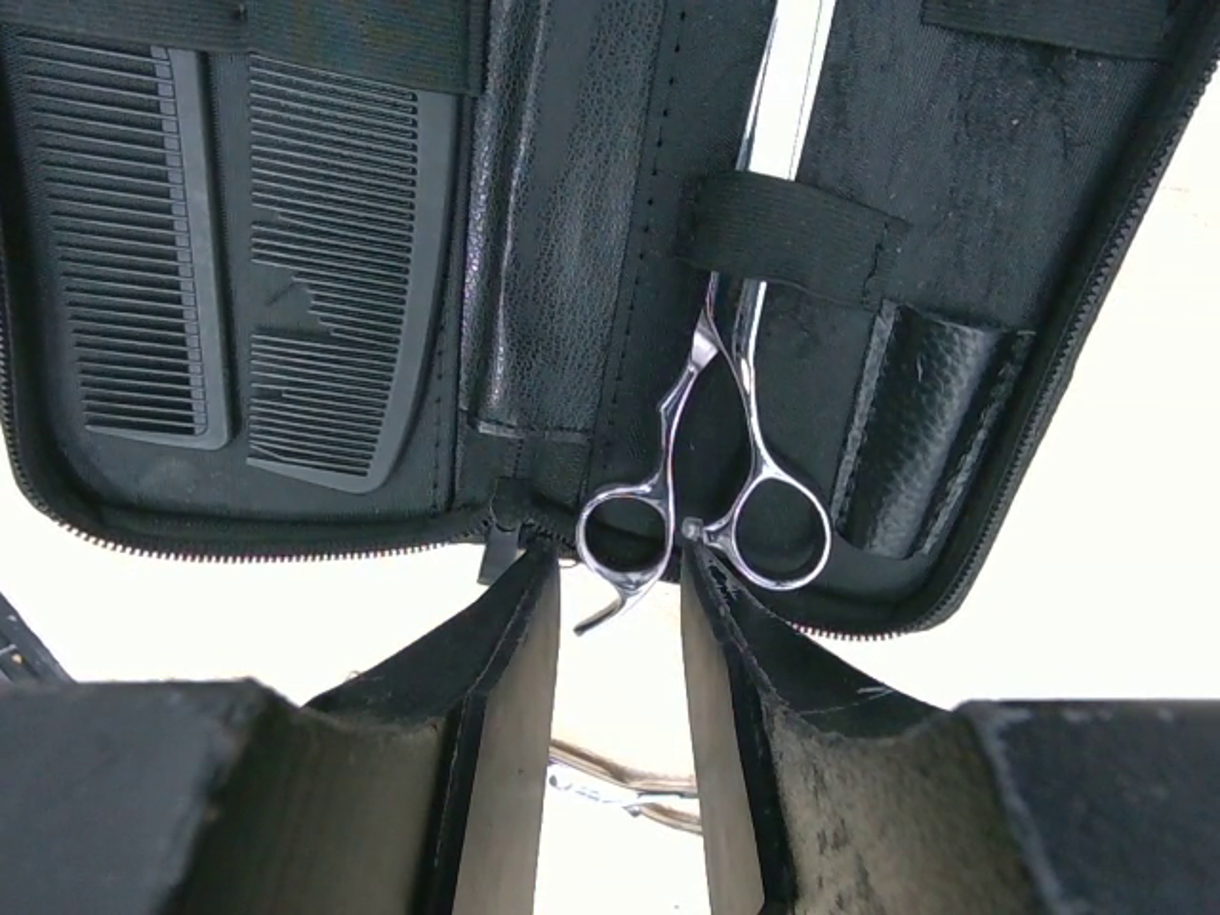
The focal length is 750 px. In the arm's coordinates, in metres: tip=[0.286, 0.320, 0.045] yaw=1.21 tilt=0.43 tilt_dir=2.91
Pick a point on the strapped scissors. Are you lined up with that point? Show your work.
Strapped scissors: pixel (776, 124)
Going straight down, the gripper lands at: (627, 487)
Error right in the image ≈ 0.028 m
Error up in the image ≈ 0.079 m
Image right, in the arm's axes = (cos(yaw), sin(yaw)) = (cos(1.21), sin(1.21)) = (0.353, 0.936)
Image up, in the arm's axes = (-sin(yaw), cos(yaw)) = (-0.936, 0.353)
Move = error right × image right + error up × image up = 0.028 × (0.353, 0.936) + 0.079 × (-0.936, 0.353) = (-0.064, 0.054) m
New position = tip + move = (0.286, 0.320) + (-0.064, 0.054) = (0.222, 0.374) m
Length of the move = √((-0.064)² + 0.054²) = 0.084 m
Lined up (within 0.02 m)? 0.084 ≥ 0.02, so no
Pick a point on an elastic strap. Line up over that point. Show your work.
Elastic strap: pixel (401, 42)
Going straight down, the gripper lands at: (627, 487)
Error right in the image ≈ -0.040 m
Error up in the image ≈ 0.093 m
Image right, in the arm's axes = (cos(yaw), sin(yaw)) = (cos(1.21), sin(1.21)) = (0.353, 0.936)
Image up, in the arm's axes = (-sin(yaw), cos(yaw)) = (-0.936, 0.353)
Move = error right × image right + error up × image up = -0.040 × (0.353, 0.936) + 0.093 × (-0.936, 0.353) = (-0.101, -0.005) m
New position = tip + move = (0.286, 0.320) + (-0.101, -0.005) = (0.185, 0.315) m
Length of the move = √((-0.101)² + (-0.005)²) = 0.101 m
Lined up before the move (within 0.02 m)? 0.101 ≥ 0.02, so no
